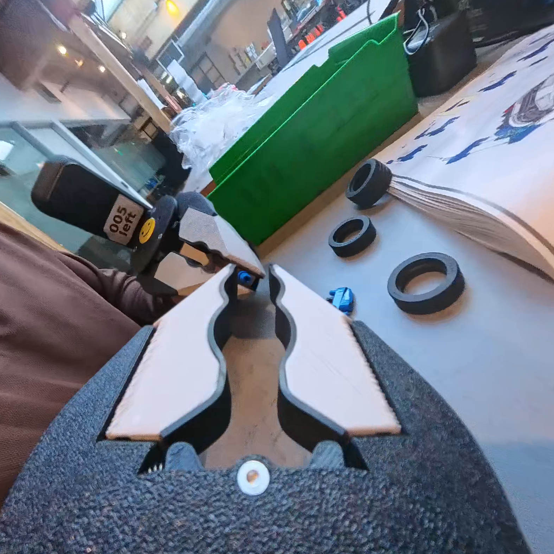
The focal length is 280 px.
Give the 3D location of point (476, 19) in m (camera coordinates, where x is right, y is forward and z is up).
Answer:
(0.229, 0.375, 0.298)

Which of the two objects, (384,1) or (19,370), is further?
(384,1)

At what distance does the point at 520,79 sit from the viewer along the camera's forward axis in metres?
0.257

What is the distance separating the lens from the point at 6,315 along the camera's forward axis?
23.0cm

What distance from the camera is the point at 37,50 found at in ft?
12.425

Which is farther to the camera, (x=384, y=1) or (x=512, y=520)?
(x=384, y=1)

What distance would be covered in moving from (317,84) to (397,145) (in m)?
0.255

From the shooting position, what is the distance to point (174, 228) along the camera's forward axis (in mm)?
237

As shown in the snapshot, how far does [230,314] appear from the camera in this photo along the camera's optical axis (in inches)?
13.72

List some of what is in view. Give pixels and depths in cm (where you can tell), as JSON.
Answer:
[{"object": "book", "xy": [502, 135], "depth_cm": 21.1}, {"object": "pin", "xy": [245, 277]}, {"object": "green bin", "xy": [313, 142], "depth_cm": 36.5}]

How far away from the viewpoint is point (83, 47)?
456.9 cm

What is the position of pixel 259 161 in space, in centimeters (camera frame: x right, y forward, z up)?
(-2.5, 36.0, 14.1)

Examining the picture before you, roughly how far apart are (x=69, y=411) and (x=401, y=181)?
292mm

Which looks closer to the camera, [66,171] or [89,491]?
[89,491]

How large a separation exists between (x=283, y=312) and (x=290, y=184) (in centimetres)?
31.5

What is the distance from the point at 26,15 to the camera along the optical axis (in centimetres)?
361.1

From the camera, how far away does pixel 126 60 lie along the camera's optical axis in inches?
198.40

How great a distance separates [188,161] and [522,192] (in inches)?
29.32
